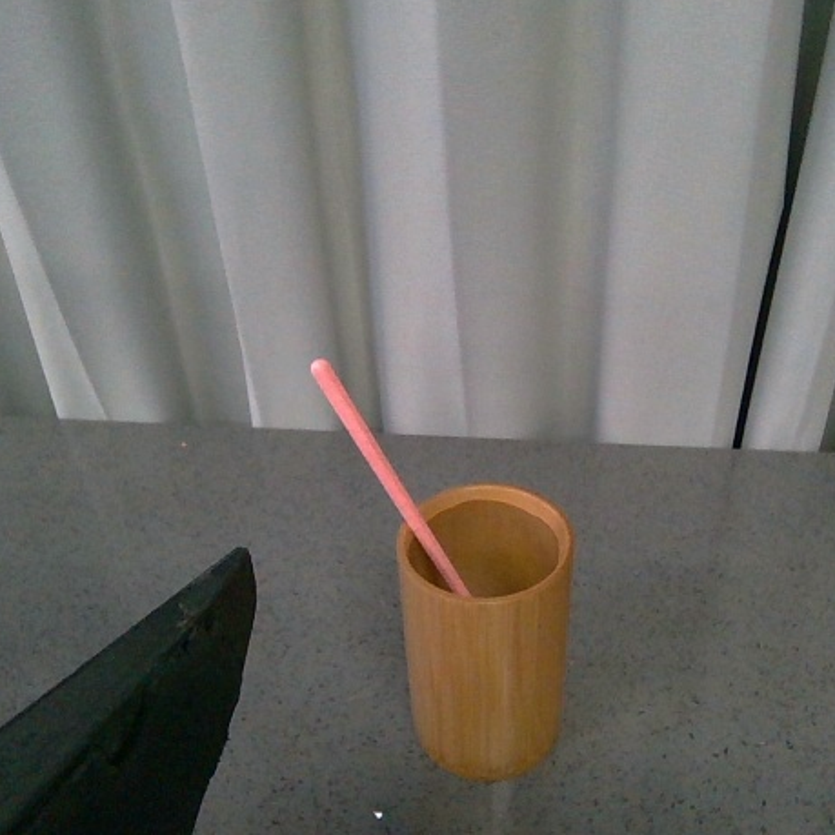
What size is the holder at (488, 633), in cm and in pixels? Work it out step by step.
Real size: about 14.8 cm
Edges: (485, 484), (485, 781)
Size in pixels = 781 - 484 = 297 px
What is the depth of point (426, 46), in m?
0.467
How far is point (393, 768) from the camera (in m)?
0.369
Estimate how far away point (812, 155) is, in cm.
49.7
